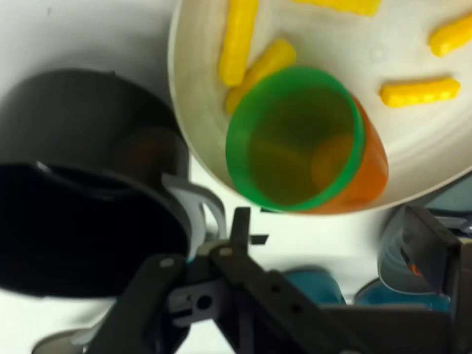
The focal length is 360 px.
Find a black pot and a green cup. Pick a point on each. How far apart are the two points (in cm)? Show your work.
Black pot: at (65, 118), depth ≈ 17.3 cm
Green cup: at (237, 142), depth ≈ 19.4 cm
Gap across the image ≈ 8.2 cm
Depth gap = 19.4 - 17.3 = 2.1 cm
Straight-line distance = √(gap across the image² + depth gap²) = √(8.2² + 2.1²) = 8.5 cm
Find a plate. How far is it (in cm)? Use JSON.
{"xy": [359, 49], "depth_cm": 21.9}
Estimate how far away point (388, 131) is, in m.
0.273
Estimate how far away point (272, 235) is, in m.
0.355
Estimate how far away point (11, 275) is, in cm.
19.8
